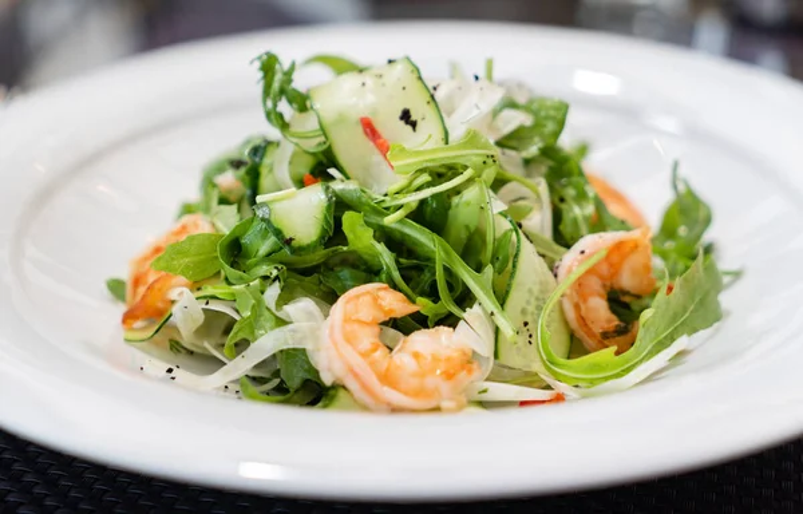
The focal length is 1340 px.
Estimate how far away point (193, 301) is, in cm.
40.0
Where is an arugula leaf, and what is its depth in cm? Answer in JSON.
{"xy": [424, 248], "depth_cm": 39.8}
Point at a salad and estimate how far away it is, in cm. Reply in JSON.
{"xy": [418, 256], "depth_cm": 40.5}
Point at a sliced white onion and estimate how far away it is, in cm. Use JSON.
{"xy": [252, 356], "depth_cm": 38.6}
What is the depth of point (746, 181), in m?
0.485
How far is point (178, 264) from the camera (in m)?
0.405
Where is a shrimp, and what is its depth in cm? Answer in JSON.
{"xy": [398, 368], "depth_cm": 35.7}
